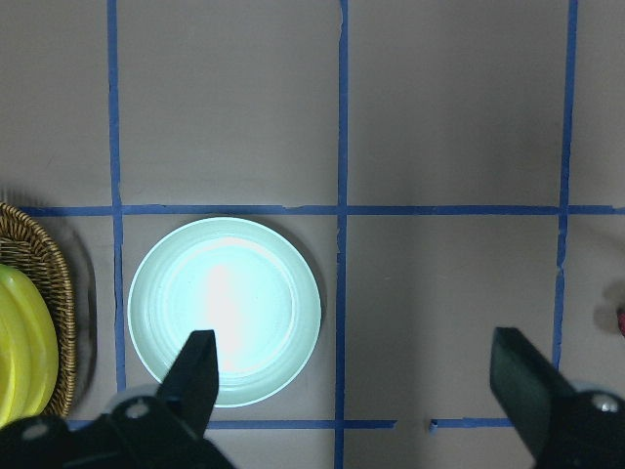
Could you work out how far sideways the hand must move to line up with the plate @ (222, 274)? In mm, please. Reply in plain English. -> Around 122 millimeters to the left.
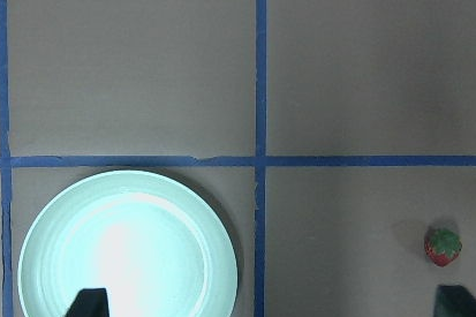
Could you work out how far sideways the hand must move to line up with the plate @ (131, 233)? In mm, please. Reply in plain English. -> Around 112 millimeters to the left.
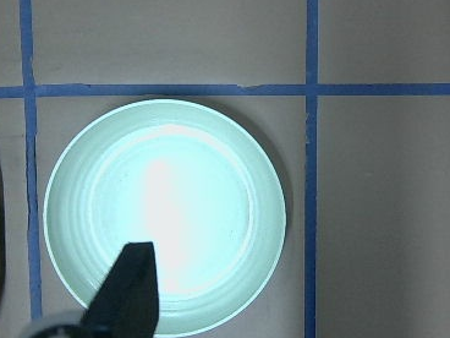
Could you work out how far sideways the hand must move to line up with the plate @ (166, 172)? In mm, please. Reply in plain English. -> Around 119 millimeters to the left.
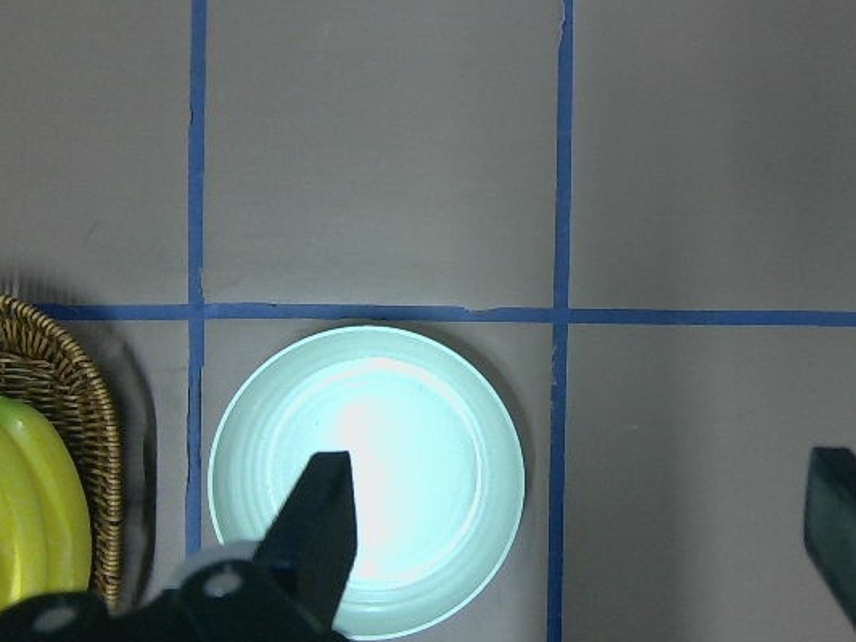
Could you work out how far sideways the hand must move to line up with the plate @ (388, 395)? In mm, please. Reply in plain English. -> Around 107 millimeters to the left.
